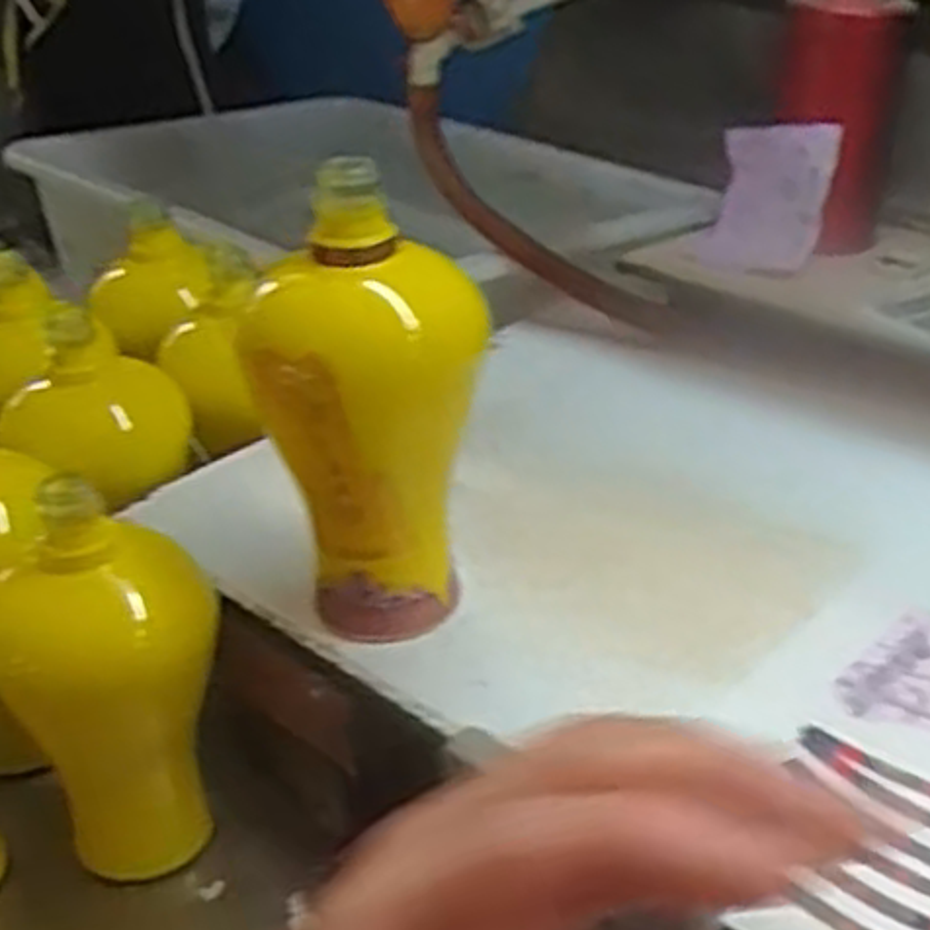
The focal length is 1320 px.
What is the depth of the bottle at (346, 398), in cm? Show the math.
Edges: (377, 170), (322, 621)
Actual size ~ 20.0 cm
Size in the image = sqrt((377 - 322)**2 + (621 - 170)**2) = 454 px
Distance from the camera = focal length * actual size / size in the image = 1320 * 20.0 / 454 = 58.1 cm
